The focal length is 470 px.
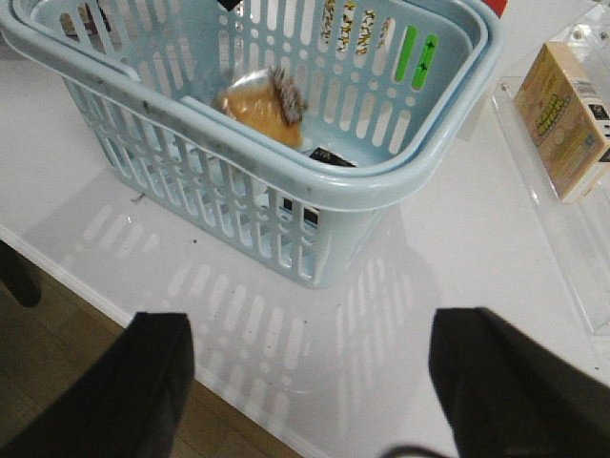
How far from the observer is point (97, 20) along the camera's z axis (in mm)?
381

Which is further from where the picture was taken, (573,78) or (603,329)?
(573,78)

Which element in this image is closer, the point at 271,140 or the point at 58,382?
the point at 271,140

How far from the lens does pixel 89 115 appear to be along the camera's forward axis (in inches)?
14.68

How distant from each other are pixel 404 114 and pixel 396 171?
224mm

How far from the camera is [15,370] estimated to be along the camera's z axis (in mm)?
1086

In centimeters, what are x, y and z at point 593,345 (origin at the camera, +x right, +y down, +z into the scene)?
(24.5, 10.8, 39.9)

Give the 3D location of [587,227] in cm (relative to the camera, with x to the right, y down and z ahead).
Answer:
(28.5, 1.0, 47.3)

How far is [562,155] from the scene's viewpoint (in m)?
0.47

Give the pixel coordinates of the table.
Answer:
(400, 277)

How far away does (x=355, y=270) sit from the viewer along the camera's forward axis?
0.42 meters

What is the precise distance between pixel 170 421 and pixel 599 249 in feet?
1.59

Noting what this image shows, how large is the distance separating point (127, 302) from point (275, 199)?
0.17 metres

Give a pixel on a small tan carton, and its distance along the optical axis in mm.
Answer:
(572, 118), 460 mm

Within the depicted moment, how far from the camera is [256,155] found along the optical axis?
24.8 cm

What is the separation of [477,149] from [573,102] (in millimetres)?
102

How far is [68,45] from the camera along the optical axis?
0.953 ft

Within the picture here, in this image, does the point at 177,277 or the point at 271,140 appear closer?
the point at 271,140

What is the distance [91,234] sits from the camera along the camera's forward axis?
425mm
